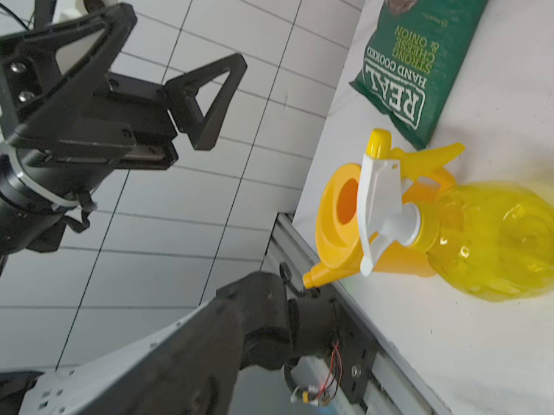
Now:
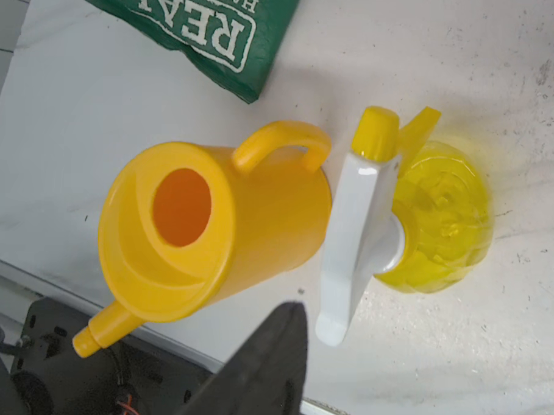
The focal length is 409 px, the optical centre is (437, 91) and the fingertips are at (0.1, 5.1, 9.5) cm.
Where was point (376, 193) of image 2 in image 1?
[376, 177]
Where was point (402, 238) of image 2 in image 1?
[418, 222]
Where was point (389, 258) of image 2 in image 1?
[408, 232]
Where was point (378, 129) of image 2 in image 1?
[379, 139]
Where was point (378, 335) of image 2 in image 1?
[475, 346]
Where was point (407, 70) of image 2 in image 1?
[516, 128]
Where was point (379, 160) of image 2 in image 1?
[378, 158]
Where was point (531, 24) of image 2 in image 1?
out of view
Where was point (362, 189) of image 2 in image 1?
[367, 173]
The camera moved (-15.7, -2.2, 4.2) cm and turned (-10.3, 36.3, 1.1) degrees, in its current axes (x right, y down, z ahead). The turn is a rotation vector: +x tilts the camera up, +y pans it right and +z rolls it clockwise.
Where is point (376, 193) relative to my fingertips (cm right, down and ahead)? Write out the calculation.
Match in image 1: (376, 177)
Lens distortion: small
With the camera's turn undone = (376, 177) rotated by (10.3, -36.3, -1.1) degrees = (40, 122)
Shift in x = 40 - 376 = -336 px
Pixels from centre = 40 - 437 = -397 px
Depth = (focal length × move right - pixels from centre × move ahead) / shift = (409 × (-15.7) - (-397) × 4.2) / (-336) = (-6421.3 - (-1667.4)) / (-336) = -4753.9 / (-336) = 14.1 cm
Right of the camera ≈ -2.1 cm
Down from the camera ≈ 3.3 cm
Offset = (right, down, depth) - fingertips = (-2.1, 3.3, 14.1) - (0.1, 5.1, 9.5) = (-2.2, -1.8, 4.6) cm
Between the fingers? no
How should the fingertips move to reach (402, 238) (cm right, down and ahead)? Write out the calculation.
Match in image 1: (418, 222)
Lens distortion: small
With the camera's turn undone = (418, 222) rotated by (10.3, -36.3, -1.1) degrees = (118, 170)
Shift in x = 118 - 402 = -284 px
Pixels from centre = 118 - 437 = -319 px
Depth = (focal length × move right - pixels from centre × move ahead) / shift = (409 × (-15.7) - (-319) × 4.2) / (-284) = (-6421.3 - (-1339.8)) / (-284) = -5081.5 / (-284) = 17.9 cm
Right of the camera ≈ -1.5 cm
Down from the camera ≈ 6.0 cm
Offset = (right, down, depth) - fingertips = (-1.5, 6.0, 17.9) - (0.1, 5.1, 9.5) = (-1.6, 0.9, 8.4) cm
Between the fingers? no
